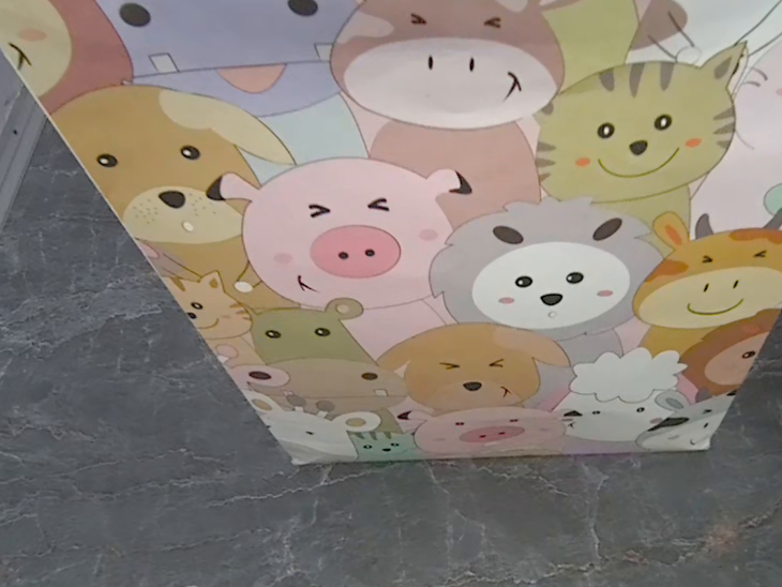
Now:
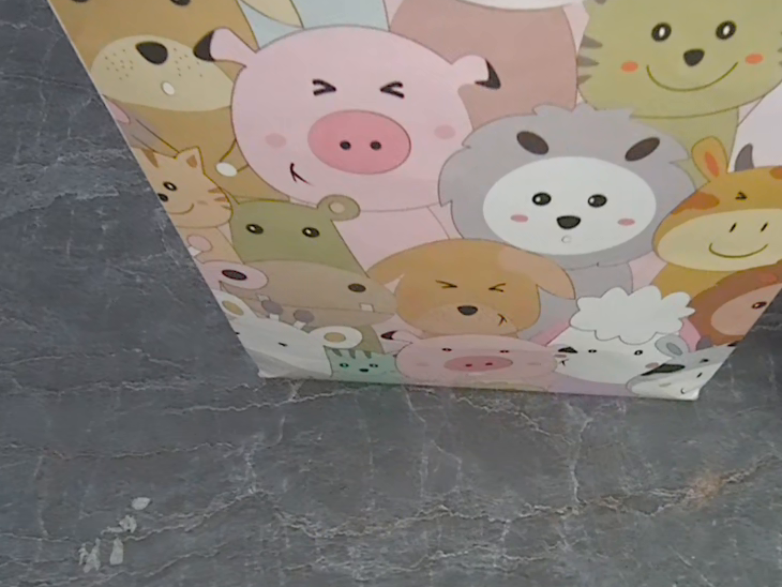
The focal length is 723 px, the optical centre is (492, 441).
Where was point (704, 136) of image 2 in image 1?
[661, 212]
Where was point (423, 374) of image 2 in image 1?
[442, 448]
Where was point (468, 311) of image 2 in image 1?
[473, 387]
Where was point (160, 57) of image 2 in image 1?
[179, 202]
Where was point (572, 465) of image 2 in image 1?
[591, 522]
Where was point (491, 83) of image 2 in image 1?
[463, 189]
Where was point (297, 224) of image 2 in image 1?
[309, 326]
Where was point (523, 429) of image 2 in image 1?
[542, 491]
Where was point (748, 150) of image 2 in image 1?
[704, 219]
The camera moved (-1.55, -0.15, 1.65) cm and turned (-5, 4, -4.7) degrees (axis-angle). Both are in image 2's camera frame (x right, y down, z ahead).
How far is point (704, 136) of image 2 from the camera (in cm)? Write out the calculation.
Match in image 1: (661, 212)
Lens distortion: small, but non-square pixels can throw off triangulation
Depth by eye ≈ 19.3 cm
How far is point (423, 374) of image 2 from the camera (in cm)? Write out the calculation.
Match in image 1: (442, 448)
Lens distortion: small
Without the rotation = (442, 448) rotated by (5, -4, 4.7) degrees = (393, 378)
Shift in x = 393 − 423 = -30 px
Pixels from centre = 393 − 492 = -99 px
Depth = (focal length × move right − pixels from centre × move ahead) / shift = (723 × (-1.55) − (-99) × 1.65) / (-30) = (-1120.65 − (-163.35)) / (-30) = -957.3 / (-30) = 31.9 cm
